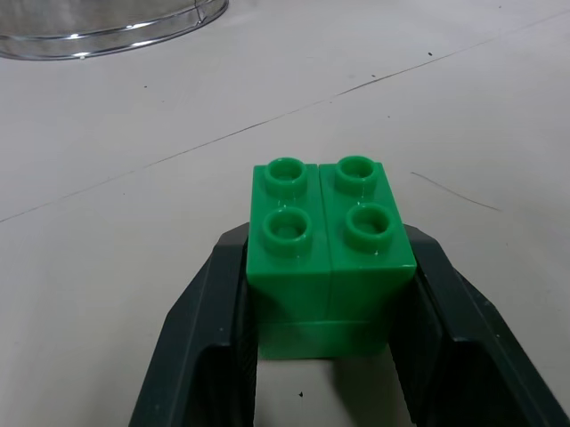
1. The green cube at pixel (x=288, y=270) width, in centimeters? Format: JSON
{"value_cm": 1.6}
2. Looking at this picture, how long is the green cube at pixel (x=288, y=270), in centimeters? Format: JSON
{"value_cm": 3.8}
